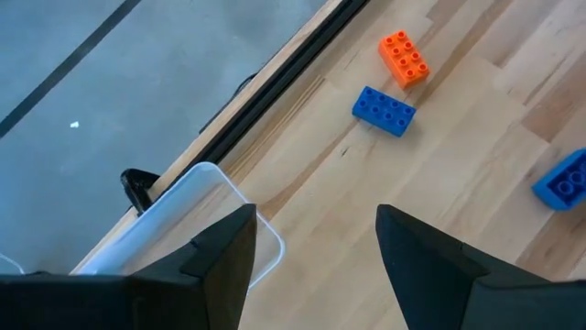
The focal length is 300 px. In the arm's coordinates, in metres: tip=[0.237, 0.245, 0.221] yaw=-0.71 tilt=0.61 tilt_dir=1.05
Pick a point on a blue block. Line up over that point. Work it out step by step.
Blue block: pixel (377, 108)
Going straight down, the gripper lands at: (331, 235)
Gap right in the image ≈ 0.057 m
Gap up in the image ≈ 0.139 m
Image right, in the arm's axes = (cos(yaw), sin(yaw)) = (cos(-0.71), sin(-0.71)) = (0.758, -0.652)
Image up, in the arm's axes = (-sin(yaw), cos(yaw)) = (0.652, 0.758)
Move = gap right · image right + gap up · image up = 0.057 · (0.758, -0.652) + 0.139 · (0.652, 0.758) = (0.134, 0.068) m
Target = tip + move = (0.237, 0.245) + (0.134, 0.068) = (0.371, 0.313) m
Length of the move = √(0.134² + 0.068²) = 0.150 m
Lined up before the move (within 0.02 m)? 0.150 ≥ 0.02, so no
